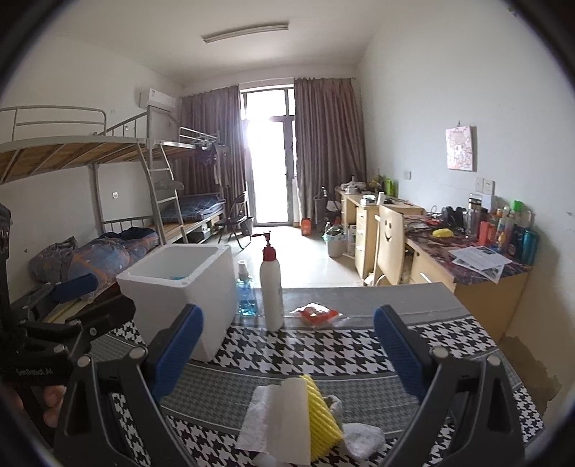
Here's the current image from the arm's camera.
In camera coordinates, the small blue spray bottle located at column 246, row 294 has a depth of 44.8 centimetres.
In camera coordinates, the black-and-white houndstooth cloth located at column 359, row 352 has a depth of 34.3 centimetres.
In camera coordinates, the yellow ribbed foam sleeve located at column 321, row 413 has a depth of 19.1 centimetres.
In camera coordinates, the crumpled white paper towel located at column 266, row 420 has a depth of 21.5 centimetres.
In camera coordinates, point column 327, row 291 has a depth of 54.7 centimetres.
